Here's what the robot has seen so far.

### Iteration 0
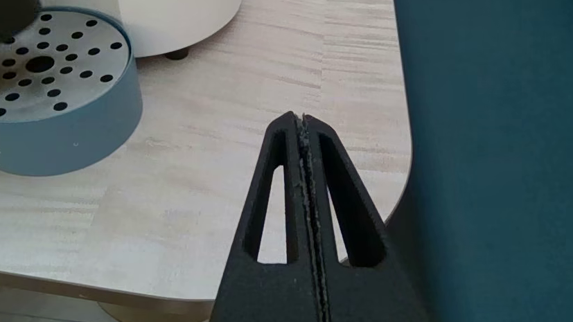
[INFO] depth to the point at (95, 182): 11.0 inches
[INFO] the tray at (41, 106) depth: 10.0 inches
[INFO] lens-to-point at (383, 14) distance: 17.6 inches

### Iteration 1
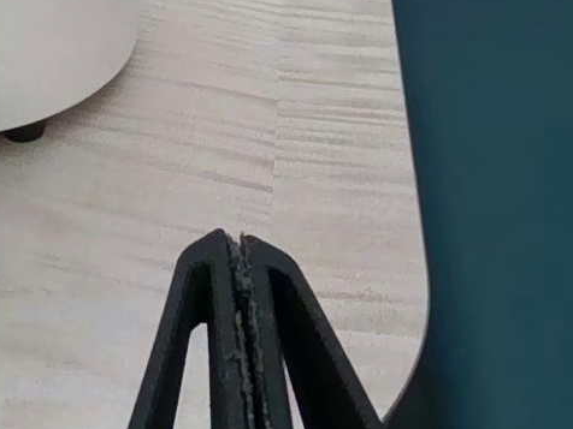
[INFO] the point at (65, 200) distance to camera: 13.6 inches
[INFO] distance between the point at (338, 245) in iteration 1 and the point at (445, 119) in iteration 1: 21.1 inches
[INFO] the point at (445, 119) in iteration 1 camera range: 33.9 inches
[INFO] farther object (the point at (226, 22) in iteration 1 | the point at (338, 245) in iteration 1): the point at (226, 22) in iteration 1
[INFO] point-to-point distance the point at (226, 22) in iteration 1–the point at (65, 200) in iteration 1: 7.4 inches
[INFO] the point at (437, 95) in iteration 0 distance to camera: 28.8 inches
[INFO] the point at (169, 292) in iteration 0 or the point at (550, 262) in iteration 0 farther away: the point at (550, 262) in iteration 0
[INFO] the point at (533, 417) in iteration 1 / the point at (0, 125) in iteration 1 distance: 17.2 inches
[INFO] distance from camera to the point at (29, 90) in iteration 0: 10.4 inches
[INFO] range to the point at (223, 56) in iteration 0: 15.0 inches
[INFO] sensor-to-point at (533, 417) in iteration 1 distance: 23.2 inches
